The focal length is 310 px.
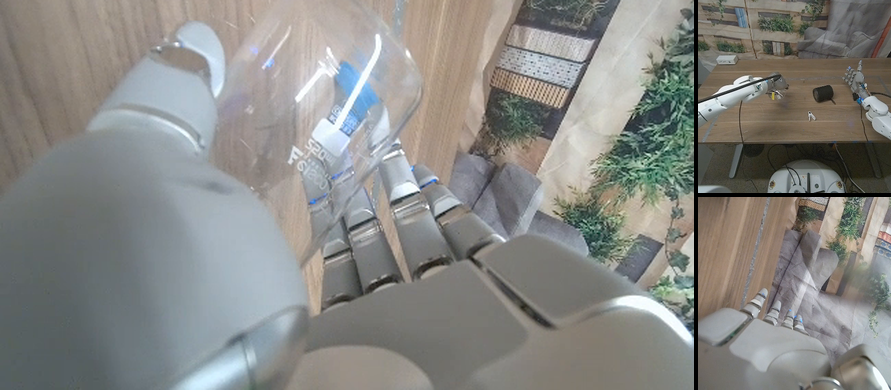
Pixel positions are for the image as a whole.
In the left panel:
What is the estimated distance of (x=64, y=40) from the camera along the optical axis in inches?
5.88

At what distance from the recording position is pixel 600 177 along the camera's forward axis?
41.2 cm

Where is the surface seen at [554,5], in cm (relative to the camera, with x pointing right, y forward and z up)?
(29.6, 41.8, 24.7)

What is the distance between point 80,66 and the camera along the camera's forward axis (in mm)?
155

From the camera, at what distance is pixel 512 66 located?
47.0 cm

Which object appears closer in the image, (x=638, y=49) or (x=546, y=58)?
(x=638, y=49)

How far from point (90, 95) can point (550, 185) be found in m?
0.54

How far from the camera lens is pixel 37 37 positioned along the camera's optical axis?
5.65 inches

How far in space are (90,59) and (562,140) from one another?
52.3cm

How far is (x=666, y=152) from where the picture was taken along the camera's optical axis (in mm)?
365

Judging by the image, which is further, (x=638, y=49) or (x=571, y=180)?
(x=571, y=180)

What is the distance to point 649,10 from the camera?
35.3cm

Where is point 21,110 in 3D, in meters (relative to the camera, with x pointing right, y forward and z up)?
(-0.137, 0.147, 0.032)

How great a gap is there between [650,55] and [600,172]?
0.474ft

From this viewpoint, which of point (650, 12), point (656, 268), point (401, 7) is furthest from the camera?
point (656, 268)

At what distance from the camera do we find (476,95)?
522mm

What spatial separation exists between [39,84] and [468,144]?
54.1cm

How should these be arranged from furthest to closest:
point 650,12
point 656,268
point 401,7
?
point 656,268
point 650,12
point 401,7

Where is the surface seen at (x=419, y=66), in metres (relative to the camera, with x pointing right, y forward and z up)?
(0.090, 0.375, 0.145)

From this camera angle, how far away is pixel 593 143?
41.1 centimetres

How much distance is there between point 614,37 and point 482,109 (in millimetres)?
191

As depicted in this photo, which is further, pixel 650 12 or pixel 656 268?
pixel 656 268

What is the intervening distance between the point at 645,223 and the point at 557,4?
0.31m
